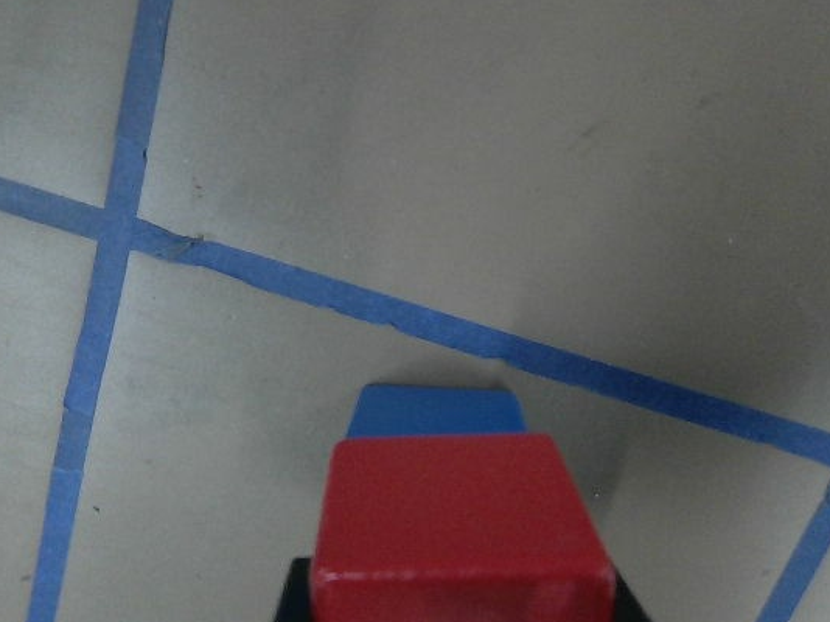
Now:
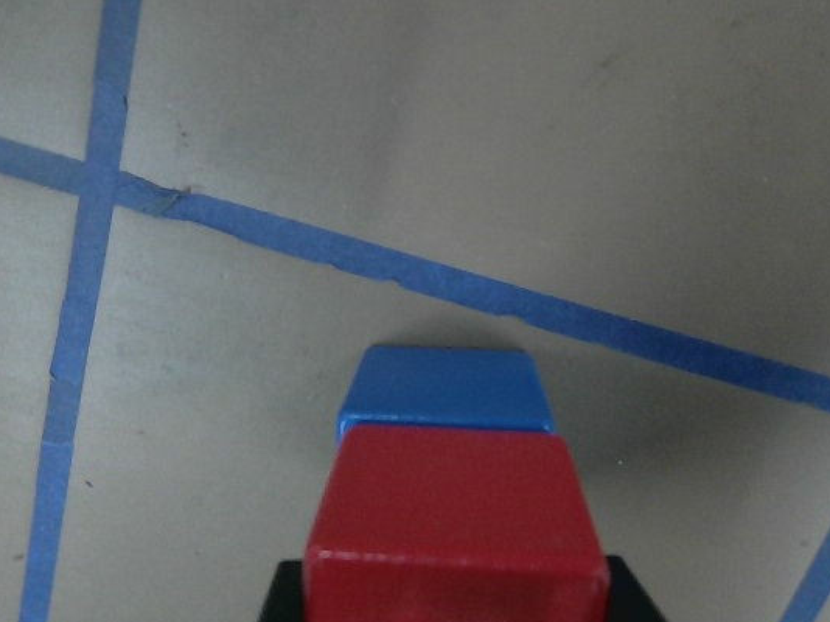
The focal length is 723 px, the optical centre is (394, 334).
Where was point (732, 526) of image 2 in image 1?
[700, 556]
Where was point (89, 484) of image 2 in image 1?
[96, 509]
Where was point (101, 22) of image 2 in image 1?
[124, 83]
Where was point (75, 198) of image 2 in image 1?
[94, 242]
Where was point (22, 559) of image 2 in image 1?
[29, 579]
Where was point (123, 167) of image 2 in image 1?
[140, 215]
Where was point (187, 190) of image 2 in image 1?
[200, 238]
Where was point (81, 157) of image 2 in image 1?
[101, 205]
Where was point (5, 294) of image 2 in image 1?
[23, 330]
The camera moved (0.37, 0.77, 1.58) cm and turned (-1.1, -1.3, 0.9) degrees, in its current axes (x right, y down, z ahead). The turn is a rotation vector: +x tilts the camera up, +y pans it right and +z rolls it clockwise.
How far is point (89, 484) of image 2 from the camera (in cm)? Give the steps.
In image 1: (96, 509)
Lens distortion: small
Without the rotation = (96, 509) rotated by (1.1, 1.3, -0.9) degrees = (119, 497)
Parallax in x = 119 - 89 = 30 px
Pixels from centre = 119 - 394 = -275 px
Depth = (focal length * move right - pixels from centre * move ahead) / parallax = (723 * 0.37 - (-275) * 1.58) / 30 = (267.51 - (-434.5)) / 30 = 702.01 / 30 = 23.4 cm
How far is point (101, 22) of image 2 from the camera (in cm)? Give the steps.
In image 1: (124, 83)
Lens distortion: small
Without the rotation = (124, 83) rotated by (1.1, 1.3, -0.9) degrees = (137, 74)
Parallax in y = 74 - 22 = 52 px
Pixels from centre = 74 - 334 = -260 px
Depth = (focal length * move down - pixels from centre * move ahead) / parallax = (723 * 0.77 - (-260) * 1.58) / 52 = (556.71 - (-410.8)) / 52 = 967.51 / 52 = 18.6 cm
